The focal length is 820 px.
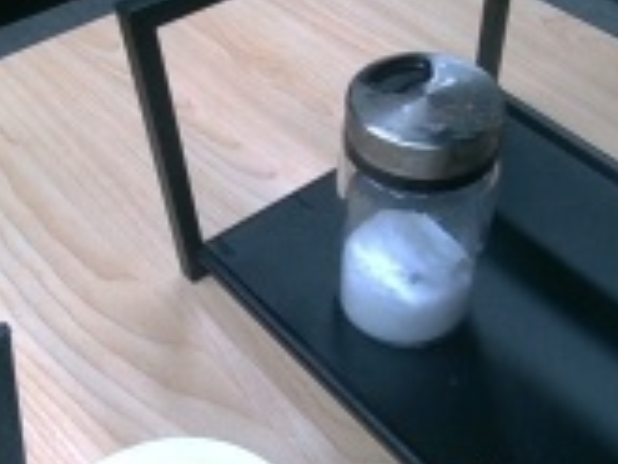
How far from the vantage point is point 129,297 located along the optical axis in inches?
14.73

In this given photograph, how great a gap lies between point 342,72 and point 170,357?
0.739 feet

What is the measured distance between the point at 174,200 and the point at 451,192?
0.408 feet

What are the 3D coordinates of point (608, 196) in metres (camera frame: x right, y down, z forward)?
(0.145, -0.017, 0.396)

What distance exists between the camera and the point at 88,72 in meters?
0.506

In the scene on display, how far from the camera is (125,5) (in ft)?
0.936

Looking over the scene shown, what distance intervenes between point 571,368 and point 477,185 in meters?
0.097

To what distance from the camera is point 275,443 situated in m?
0.316

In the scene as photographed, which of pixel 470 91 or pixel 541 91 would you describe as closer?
pixel 470 91

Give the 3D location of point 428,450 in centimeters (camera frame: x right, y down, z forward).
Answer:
(4.4, 8.1, 29.7)

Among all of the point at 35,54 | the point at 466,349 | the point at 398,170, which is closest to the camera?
the point at 398,170

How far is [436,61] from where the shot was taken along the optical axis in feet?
0.947

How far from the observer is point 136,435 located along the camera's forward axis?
1.051 ft

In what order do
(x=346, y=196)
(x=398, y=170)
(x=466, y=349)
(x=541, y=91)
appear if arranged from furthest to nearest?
1. (x=541, y=91)
2. (x=466, y=349)
3. (x=346, y=196)
4. (x=398, y=170)

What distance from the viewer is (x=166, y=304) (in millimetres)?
370

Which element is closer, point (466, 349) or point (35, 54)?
point (466, 349)

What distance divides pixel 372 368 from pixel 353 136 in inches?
3.97

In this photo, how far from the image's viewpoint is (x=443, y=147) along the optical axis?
260mm

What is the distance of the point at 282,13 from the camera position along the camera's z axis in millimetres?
549

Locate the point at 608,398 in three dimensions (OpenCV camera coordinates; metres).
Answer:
(0.116, 0.065, 0.311)

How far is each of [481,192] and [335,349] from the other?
0.306ft

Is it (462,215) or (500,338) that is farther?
(500,338)

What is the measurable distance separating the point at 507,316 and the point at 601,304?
41 mm
